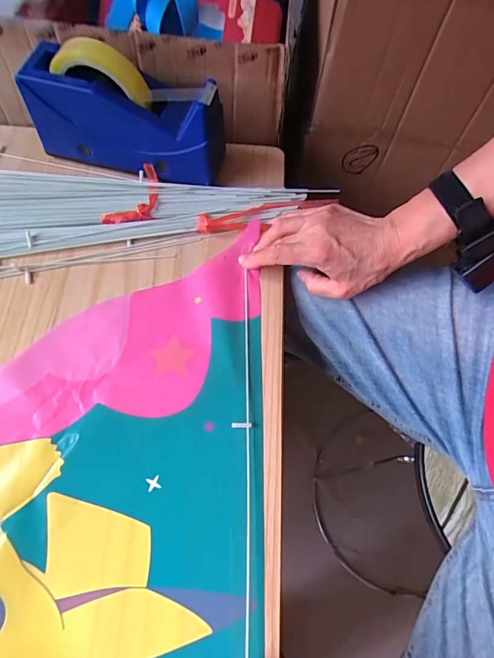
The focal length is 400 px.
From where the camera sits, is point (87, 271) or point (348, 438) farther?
point (348, 438)

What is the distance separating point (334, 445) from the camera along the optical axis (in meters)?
0.88

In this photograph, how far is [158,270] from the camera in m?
0.43

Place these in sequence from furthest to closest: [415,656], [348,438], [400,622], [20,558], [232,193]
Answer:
[348,438]
[400,622]
[232,193]
[415,656]
[20,558]

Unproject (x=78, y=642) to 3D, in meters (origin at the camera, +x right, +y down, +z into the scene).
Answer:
(-0.122, 0.227, 0.293)

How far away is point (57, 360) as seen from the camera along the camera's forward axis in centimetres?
37.8

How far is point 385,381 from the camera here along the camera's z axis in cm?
41.8

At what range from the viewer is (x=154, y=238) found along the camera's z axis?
1.439 feet

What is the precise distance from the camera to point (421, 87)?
46.7 centimetres

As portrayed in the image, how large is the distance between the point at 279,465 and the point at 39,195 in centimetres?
39.0

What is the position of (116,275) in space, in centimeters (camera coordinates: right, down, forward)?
(-13.8, -5.7, 42.9)

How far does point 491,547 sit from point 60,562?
0.36 meters

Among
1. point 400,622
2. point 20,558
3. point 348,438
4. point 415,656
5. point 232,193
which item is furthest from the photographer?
point 348,438

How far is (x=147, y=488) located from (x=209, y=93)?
378mm

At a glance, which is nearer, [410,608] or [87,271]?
[87,271]

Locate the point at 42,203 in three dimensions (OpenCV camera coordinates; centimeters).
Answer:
(-22.7, -14.0, 45.0)

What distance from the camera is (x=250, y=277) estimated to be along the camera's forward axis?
1.401ft

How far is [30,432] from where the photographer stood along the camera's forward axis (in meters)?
0.35

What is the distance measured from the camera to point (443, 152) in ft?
1.78

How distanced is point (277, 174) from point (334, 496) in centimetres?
63.5

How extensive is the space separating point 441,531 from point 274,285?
1.014 feet

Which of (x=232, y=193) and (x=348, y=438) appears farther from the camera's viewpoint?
(x=348, y=438)

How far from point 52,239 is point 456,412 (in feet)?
1.46
